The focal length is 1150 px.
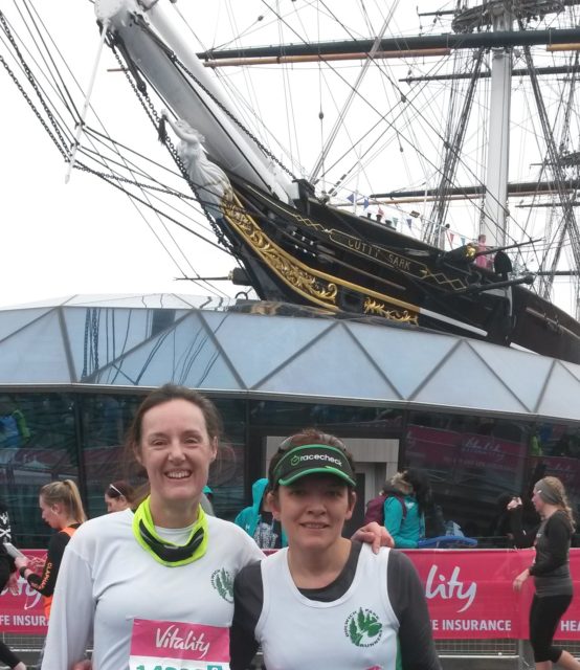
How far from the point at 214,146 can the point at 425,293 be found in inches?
163

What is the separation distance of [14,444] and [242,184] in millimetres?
5744

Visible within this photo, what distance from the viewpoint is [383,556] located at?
252 centimetres

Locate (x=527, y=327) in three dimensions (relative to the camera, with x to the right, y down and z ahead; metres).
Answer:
(4.22, -0.14, 20.38)

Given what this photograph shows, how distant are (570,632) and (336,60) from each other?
22.3 metres

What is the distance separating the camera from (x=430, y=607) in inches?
283

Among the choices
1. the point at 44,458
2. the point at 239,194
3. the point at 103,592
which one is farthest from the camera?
the point at 239,194

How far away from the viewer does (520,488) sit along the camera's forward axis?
1311 cm

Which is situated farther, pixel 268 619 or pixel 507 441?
pixel 507 441

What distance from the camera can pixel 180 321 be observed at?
42.1ft

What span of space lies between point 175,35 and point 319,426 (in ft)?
20.6

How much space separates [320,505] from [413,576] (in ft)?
0.89

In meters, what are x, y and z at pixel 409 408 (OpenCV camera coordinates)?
(1.28, 0.79, 12.20)

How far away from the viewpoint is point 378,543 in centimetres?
256

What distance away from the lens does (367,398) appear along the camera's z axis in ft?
39.8

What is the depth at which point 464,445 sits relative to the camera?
12734 millimetres

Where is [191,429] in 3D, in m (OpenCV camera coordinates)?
(-0.22, 0.21, 2.51)

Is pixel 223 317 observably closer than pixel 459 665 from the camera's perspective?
No

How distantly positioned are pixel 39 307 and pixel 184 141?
339 centimetres

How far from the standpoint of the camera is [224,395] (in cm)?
1181

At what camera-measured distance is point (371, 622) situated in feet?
7.95

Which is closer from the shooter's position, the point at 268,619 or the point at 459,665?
the point at 268,619

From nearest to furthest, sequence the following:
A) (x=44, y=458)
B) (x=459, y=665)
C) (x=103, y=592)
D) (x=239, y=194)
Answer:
1. (x=103, y=592)
2. (x=459, y=665)
3. (x=44, y=458)
4. (x=239, y=194)
